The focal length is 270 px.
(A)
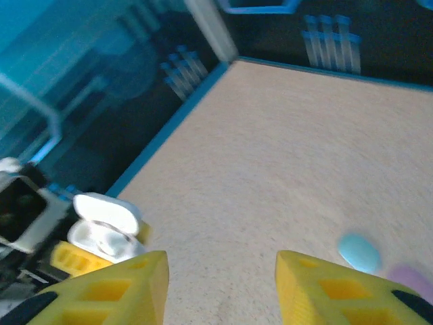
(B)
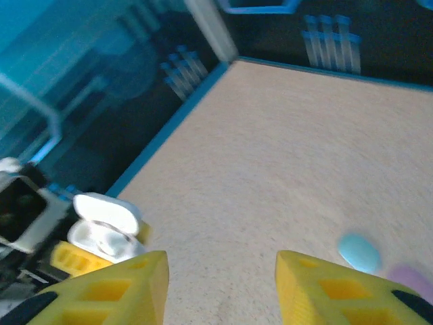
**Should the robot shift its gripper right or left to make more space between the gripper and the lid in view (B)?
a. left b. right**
b. right

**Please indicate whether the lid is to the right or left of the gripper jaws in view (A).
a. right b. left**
b. left

